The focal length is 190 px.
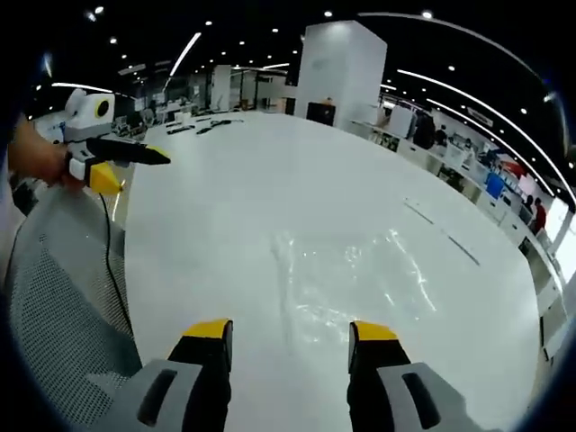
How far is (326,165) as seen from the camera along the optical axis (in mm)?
520

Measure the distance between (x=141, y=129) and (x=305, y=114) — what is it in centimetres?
456.8

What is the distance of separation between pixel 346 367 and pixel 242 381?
0.322ft

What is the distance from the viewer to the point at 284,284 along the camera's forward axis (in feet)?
0.697

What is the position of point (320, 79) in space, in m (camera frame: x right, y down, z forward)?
(0.489, -2.346, 2.212)

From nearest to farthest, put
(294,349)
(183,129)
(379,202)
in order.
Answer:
(294,349) → (379,202) → (183,129)

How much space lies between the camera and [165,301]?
0.556 feet

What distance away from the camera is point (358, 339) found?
83 mm

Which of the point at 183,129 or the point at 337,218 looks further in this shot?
the point at 183,129

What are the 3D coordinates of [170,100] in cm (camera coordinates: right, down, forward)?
(-334.5, -370.9, 361.6)

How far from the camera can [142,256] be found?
8.18 inches

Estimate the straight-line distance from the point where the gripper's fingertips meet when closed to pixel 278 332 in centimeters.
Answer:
6.3

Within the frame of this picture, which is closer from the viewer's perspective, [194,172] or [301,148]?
[194,172]

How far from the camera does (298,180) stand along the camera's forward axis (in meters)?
0.417

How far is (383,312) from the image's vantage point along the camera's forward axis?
0.192 meters

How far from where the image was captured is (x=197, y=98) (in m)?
4.006

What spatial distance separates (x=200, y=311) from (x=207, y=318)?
0.44 inches

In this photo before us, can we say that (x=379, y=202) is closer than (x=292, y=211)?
No

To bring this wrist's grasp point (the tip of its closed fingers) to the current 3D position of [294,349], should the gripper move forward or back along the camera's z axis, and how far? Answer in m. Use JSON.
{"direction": "forward", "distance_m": 0.028}

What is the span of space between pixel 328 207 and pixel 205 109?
5.875 meters

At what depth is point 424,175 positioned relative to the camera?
689 mm

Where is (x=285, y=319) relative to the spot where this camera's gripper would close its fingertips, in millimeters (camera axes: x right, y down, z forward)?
(-15, 35, 51)

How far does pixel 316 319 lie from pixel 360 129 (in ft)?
10.157

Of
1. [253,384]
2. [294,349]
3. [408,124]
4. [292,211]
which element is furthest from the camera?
[408,124]

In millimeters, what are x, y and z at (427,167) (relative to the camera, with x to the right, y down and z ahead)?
(1823, -843, 1926)

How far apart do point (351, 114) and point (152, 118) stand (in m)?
5.119

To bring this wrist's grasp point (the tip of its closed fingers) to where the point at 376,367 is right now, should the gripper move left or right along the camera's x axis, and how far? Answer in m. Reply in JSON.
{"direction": "right", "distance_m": 0.026}
